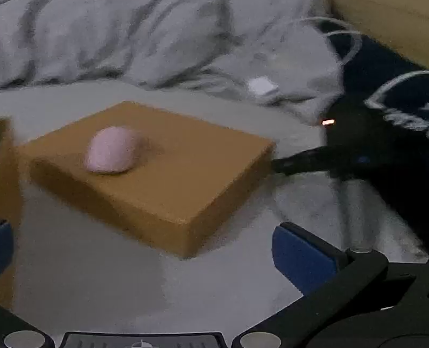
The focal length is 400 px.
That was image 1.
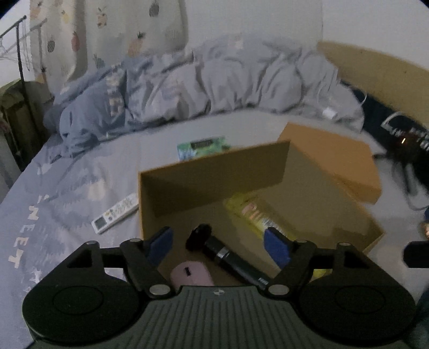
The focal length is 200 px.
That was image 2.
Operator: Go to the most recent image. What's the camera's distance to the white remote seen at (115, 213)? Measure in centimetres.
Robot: about 37.8 centimeters
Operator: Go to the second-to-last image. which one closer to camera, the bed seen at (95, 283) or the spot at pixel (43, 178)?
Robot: the bed seen at (95, 283)
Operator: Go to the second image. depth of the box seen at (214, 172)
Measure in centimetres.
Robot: about 35.5 centimeters
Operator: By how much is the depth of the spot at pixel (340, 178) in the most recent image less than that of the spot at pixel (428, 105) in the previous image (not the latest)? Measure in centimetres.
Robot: 20.6 centimeters
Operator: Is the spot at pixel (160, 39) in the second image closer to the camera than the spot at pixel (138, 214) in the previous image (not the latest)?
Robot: no
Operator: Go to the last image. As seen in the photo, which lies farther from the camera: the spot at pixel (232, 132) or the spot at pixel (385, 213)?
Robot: the spot at pixel (232, 132)
